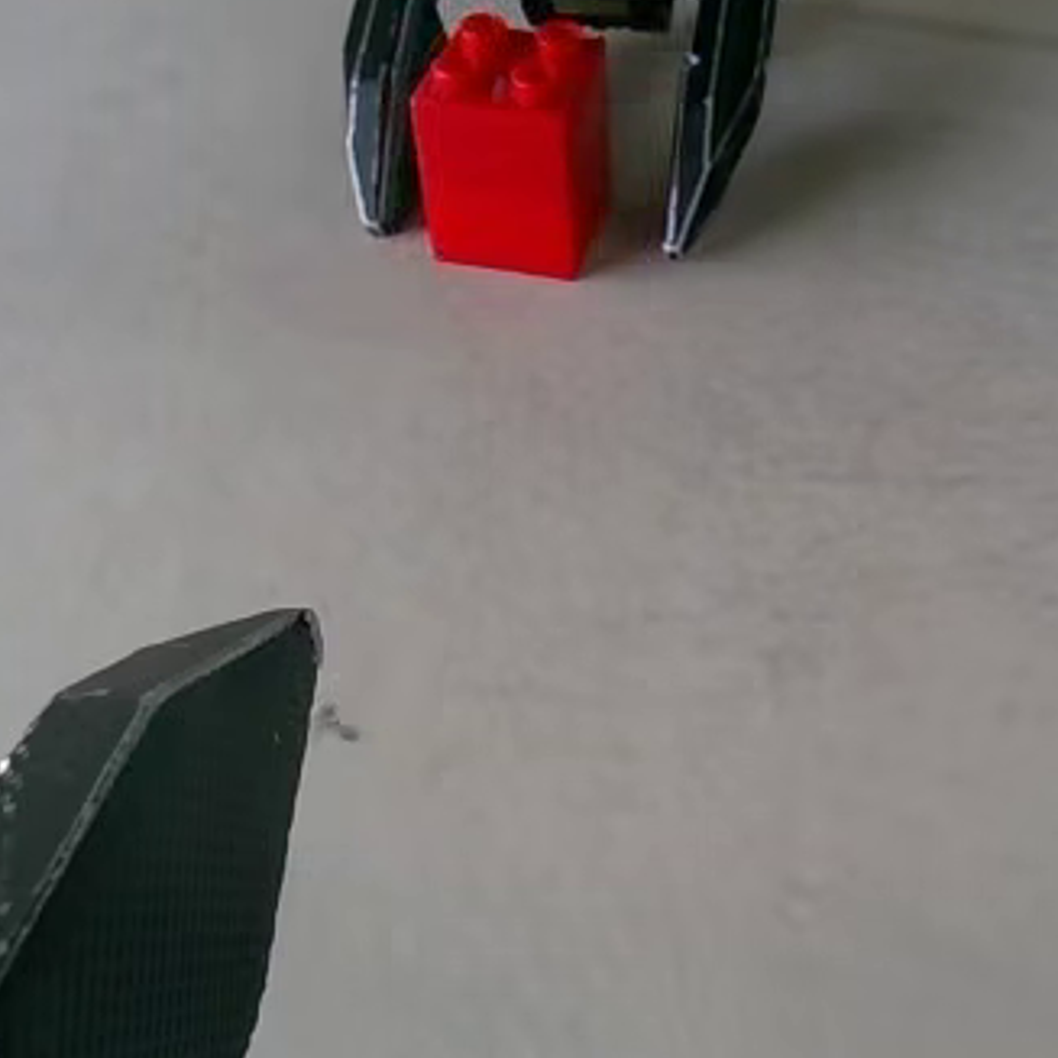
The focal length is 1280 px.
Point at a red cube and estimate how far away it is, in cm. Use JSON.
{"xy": [509, 101], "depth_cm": 23.7}
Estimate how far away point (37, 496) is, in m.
0.219
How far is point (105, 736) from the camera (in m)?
0.073
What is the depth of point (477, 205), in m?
0.251
